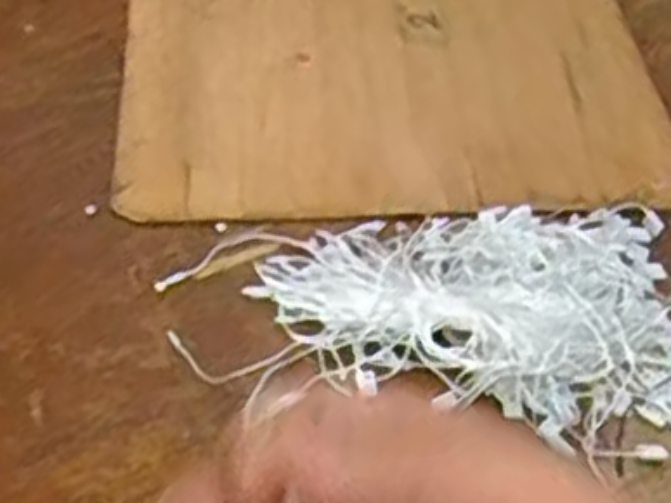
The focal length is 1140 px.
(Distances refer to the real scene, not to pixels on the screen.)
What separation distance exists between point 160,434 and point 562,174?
209 mm

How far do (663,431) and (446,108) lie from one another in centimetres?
18.6

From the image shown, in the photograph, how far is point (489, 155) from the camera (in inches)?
19.63

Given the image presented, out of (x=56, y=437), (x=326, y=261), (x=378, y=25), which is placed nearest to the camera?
(x=56, y=437)

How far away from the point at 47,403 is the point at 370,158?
173 millimetres

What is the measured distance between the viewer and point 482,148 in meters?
0.501

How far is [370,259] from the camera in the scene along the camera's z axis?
1.454ft

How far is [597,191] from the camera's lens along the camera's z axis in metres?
0.486

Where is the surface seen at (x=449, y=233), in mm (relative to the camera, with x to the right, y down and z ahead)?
(46, -7, 457)

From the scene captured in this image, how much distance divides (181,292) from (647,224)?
0.193 meters

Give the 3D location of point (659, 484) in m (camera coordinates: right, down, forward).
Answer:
(0.110, 0.079, 0.388)

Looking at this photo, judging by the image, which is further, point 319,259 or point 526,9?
point 526,9

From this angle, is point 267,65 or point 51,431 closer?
point 51,431

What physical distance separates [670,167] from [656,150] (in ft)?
0.040

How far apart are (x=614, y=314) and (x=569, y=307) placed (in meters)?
0.027

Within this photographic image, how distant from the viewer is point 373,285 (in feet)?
1.410

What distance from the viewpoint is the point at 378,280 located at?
43.2 centimetres

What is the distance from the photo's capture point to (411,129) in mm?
507

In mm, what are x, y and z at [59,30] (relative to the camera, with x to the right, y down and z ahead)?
(-133, -107, 552)

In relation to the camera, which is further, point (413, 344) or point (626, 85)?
point (626, 85)

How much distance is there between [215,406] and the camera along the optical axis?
40.2 cm

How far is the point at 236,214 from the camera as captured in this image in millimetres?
470

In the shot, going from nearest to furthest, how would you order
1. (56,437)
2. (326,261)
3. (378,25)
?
(56,437), (326,261), (378,25)
